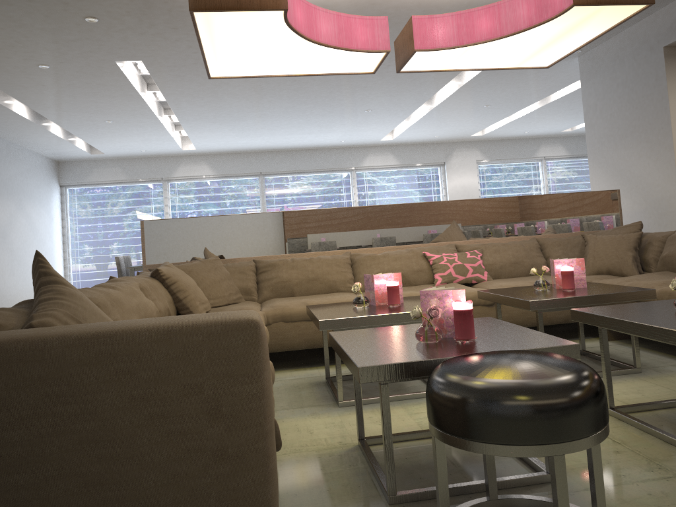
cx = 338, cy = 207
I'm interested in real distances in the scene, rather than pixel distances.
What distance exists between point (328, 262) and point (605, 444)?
7.73 feet

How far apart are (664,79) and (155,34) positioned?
4.22 meters

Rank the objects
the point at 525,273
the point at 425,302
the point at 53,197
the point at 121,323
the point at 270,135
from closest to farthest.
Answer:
1. the point at 121,323
2. the point at 425,302
3. the point at 525,273
4. the point at 270,135
5. the point at 53,197

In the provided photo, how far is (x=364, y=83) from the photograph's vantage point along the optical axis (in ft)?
21.6

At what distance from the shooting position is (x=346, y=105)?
762 centimetres

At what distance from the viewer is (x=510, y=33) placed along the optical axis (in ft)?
11.3

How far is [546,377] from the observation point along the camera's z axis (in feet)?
4.21

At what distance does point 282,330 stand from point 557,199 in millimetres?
2543

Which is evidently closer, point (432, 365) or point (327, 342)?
point (432, 365)

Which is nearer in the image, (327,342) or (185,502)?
(185,502)

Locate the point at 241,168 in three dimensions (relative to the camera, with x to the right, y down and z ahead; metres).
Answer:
(-1.78, -0.72, 10.76)

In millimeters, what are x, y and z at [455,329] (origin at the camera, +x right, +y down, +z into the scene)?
(376, 390, 1865)

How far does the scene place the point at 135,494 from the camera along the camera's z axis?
1099 millimetres

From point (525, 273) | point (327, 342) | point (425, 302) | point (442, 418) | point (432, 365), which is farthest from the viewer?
point (525, 273)

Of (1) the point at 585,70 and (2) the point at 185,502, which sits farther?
(1) the point at 585,70

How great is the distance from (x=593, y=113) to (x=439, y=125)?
3663 millimetres

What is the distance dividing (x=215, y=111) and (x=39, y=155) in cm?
387

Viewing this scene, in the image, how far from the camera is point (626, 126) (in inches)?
214

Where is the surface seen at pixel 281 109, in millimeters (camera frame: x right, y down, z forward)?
(-729, -1271, 7543)

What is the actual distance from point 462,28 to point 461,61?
37cm

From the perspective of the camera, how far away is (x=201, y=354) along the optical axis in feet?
3.73

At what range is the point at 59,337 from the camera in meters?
1.12

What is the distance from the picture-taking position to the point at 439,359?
1.64 meters
